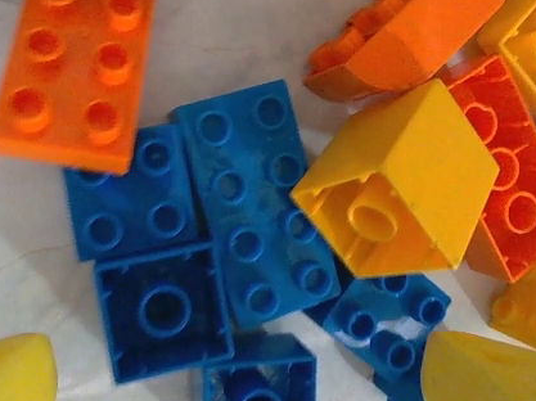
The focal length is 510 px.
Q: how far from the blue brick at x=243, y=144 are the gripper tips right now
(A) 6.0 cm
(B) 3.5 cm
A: A
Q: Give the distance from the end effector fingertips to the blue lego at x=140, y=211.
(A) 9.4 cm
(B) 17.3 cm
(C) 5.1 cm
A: C
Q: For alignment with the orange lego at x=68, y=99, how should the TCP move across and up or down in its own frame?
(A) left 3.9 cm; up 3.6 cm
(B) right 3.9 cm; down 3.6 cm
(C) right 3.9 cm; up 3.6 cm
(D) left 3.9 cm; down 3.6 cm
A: A
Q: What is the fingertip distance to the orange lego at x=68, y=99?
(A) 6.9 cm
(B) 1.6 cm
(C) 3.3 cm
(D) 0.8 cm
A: A
